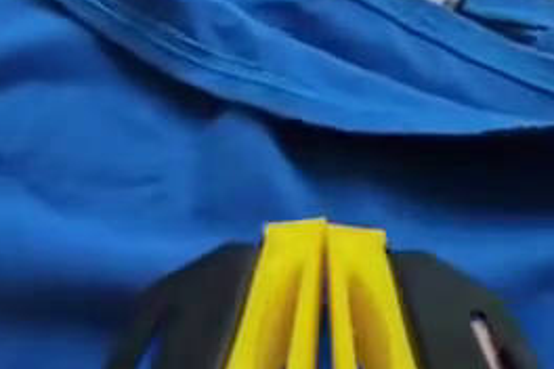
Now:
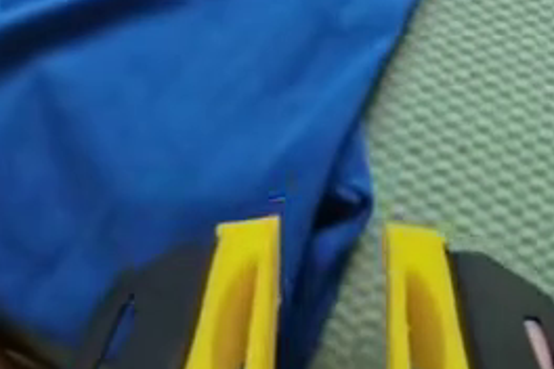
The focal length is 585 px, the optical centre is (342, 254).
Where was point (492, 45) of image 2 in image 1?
out of view
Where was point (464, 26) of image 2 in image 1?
out of view
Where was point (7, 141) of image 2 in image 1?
out of view
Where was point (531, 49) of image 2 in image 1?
out of view
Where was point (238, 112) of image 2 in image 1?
out of view
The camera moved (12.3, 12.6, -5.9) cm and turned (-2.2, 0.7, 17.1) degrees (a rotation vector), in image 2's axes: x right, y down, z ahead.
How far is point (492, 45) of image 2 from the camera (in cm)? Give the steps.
In image 1: out of view, so can't triangulate
Depth: about 24.9 cm
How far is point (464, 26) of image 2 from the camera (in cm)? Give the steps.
In image 1: out of view, so can't triangulate
Depth: about 25.2 cm
